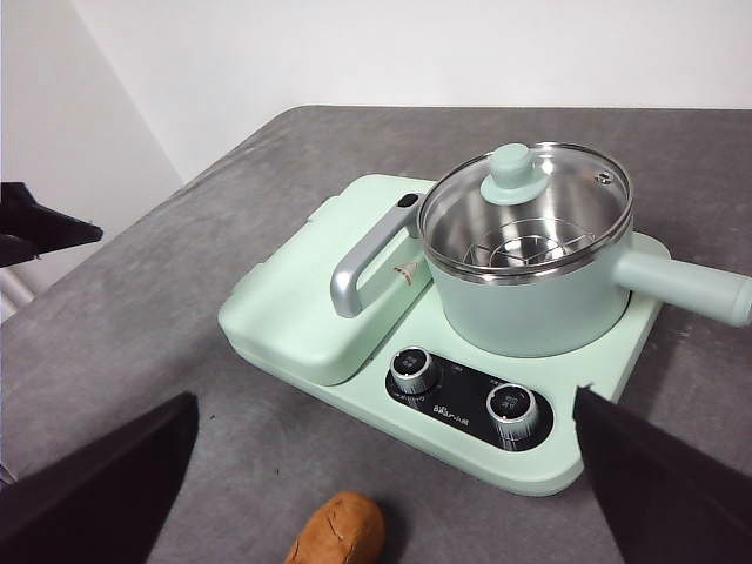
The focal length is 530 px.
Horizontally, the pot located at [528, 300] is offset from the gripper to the right.
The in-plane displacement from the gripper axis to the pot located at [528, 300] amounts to 98 millimeters to the right and 73 millimeters down.
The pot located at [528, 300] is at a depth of 365 millimeters.
